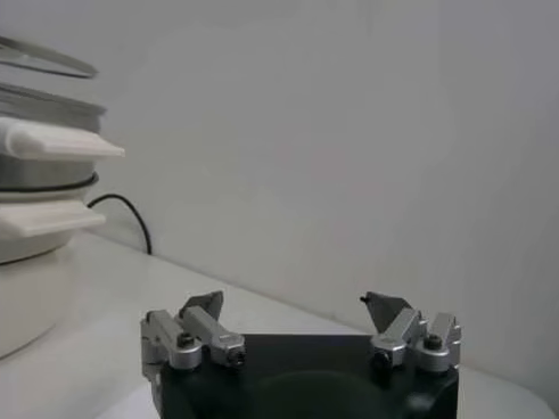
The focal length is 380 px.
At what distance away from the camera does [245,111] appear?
1.858ft

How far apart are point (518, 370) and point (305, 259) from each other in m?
0.303

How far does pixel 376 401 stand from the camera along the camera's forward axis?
0.410 feet

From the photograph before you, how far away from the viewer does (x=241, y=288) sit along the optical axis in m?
0.572

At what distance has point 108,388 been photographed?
0.305 meters

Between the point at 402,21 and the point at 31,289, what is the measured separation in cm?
51.1

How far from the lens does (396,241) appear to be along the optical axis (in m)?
0.504

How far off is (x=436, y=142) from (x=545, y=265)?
19.7cm

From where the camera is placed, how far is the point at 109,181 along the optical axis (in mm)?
639

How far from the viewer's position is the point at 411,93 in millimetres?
492

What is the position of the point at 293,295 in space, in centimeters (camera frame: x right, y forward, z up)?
(2.0, 55.5, -12.6)

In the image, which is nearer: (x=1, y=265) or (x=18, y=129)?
(x=18, y=129)

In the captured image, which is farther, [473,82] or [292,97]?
[292,97]

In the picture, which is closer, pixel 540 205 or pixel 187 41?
pixel 540 205

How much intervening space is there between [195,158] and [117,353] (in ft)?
1.055

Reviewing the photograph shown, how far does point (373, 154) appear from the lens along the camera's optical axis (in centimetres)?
51.1

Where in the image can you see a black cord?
(137,214)

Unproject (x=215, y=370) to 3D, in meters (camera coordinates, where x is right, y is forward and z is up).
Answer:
(-0.024, 0.139, -0.060)
